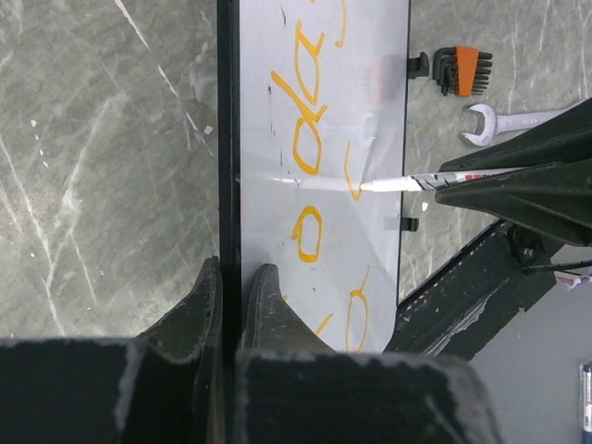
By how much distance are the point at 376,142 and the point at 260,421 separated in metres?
0.264

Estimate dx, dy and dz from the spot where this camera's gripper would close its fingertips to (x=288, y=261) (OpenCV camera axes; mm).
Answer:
(16, -3, 13)

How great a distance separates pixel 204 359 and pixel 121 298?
273 mm

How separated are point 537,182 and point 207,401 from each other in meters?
0.190

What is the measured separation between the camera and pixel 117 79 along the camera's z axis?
0.947 feet

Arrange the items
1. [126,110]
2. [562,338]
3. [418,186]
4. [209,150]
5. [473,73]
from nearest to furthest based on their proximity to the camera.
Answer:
[418,186]
[126,110]
[209,150]
[473,73]
[562,338]

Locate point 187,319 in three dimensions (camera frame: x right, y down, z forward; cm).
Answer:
(-2.5, 2.2, 8.8)

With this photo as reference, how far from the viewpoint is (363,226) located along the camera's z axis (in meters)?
0.262

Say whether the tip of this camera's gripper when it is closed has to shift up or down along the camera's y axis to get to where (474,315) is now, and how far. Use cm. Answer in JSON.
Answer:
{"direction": "down", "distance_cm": 9.1}

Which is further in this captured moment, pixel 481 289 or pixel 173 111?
pixel 481 289

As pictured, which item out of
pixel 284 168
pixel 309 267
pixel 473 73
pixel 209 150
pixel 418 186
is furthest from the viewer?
pixel 473 73

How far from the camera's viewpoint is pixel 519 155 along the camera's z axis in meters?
0.208

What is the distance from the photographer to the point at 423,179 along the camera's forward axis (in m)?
0.236

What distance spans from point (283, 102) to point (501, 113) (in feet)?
1.344

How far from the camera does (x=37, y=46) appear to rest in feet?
0.864

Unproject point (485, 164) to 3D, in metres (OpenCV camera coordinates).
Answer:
(0.100, -0.031, 0.220)

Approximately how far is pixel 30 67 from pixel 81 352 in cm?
30.8

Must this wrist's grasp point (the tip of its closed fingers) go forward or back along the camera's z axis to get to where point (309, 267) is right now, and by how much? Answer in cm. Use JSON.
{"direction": "forward", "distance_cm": 3.5}

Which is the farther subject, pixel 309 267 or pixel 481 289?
pixel 481 289

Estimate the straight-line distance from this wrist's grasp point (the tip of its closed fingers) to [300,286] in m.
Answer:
0.036

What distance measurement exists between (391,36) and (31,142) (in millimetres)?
279

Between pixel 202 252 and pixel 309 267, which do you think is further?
pixel 202 252

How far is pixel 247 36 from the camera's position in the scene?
12.4 centimetres

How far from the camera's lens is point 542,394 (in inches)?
22.13

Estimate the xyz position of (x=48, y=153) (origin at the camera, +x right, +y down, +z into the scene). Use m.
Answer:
(-0.178, -0.050, 0.272)

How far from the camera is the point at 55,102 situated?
0.271 m

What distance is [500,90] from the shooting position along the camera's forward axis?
0.470 metres
